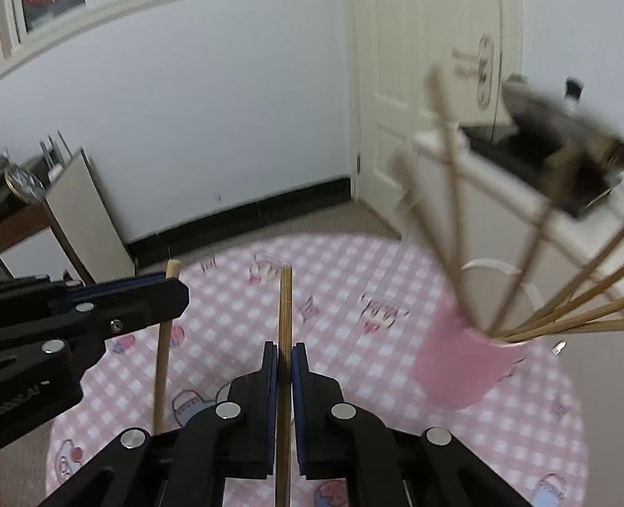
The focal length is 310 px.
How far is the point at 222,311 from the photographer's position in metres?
0.33

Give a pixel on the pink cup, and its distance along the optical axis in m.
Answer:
(462, 367), 0.192 m

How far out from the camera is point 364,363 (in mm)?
277

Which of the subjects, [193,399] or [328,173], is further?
[328,173]

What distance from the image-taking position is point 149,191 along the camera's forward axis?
1397 millimetres

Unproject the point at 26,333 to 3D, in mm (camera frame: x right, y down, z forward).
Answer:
(-83, 22, 58)

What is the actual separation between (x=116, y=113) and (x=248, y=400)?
1511 millimetres

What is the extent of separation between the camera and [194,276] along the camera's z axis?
1.249ft

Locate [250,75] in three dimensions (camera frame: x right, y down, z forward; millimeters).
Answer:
(-271, -863, 1283)

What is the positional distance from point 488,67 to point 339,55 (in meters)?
0.90

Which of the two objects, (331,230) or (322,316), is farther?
(331,230)

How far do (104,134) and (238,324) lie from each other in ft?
4.46

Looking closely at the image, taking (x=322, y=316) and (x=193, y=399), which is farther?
(x=322, y=316)

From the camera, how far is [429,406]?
0.779ft

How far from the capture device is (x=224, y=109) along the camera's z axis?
1.33 meters

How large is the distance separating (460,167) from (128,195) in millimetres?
1483

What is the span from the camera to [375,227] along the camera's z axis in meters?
1.63

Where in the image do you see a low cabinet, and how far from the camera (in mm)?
(84, 215), 967 mm

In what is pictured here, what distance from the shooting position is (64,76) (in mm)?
874
